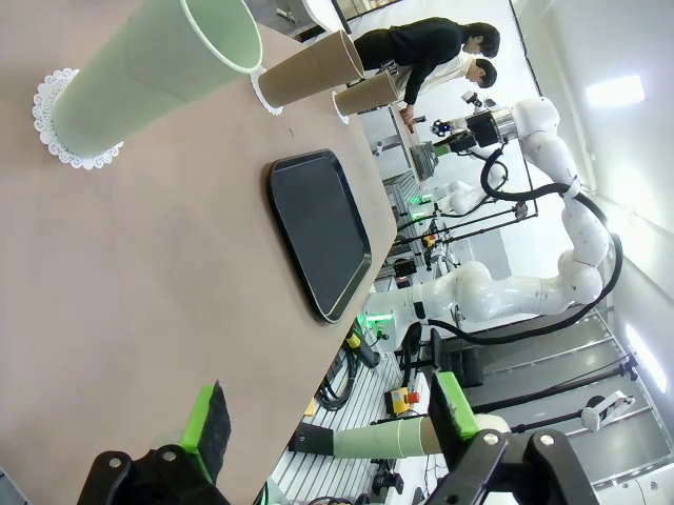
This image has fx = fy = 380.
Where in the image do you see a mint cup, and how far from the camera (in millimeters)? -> <157, 67>, 183 millimetres
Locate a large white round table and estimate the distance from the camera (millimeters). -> large white round table not visible
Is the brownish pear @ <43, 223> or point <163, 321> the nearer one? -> brownish pear not visible
